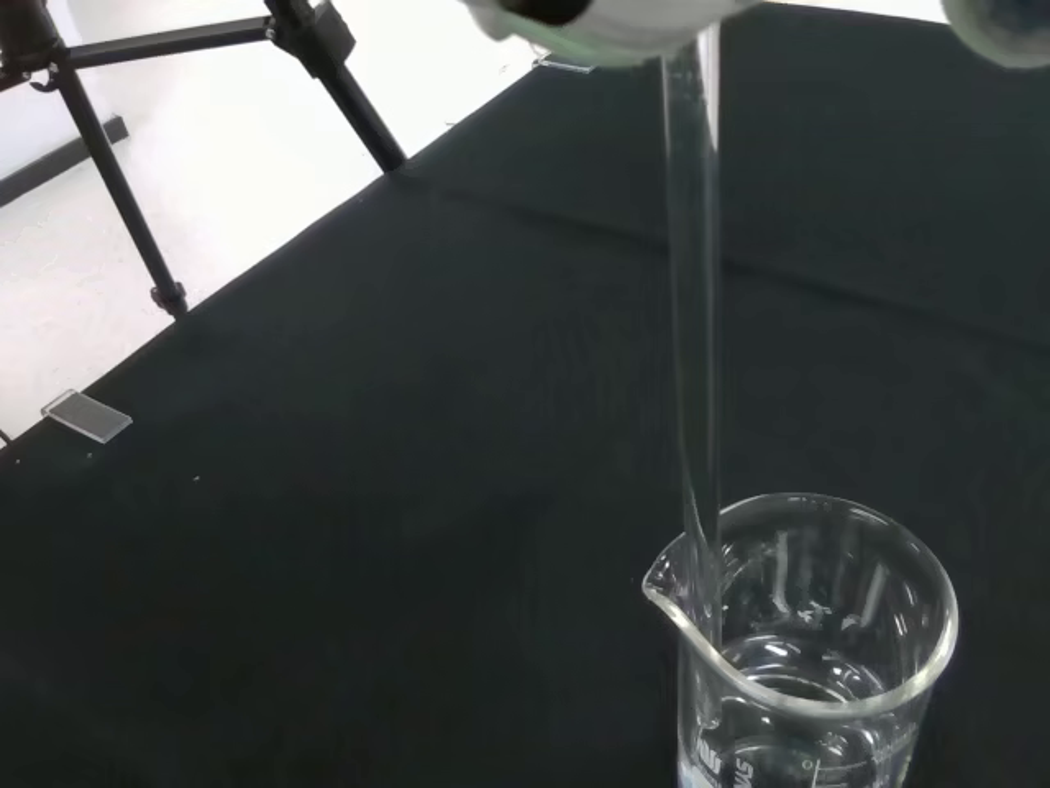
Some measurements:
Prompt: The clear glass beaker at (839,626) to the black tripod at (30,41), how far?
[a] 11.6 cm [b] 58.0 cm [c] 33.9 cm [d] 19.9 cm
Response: b

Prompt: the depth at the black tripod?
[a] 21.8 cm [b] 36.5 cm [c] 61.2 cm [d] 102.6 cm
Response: c

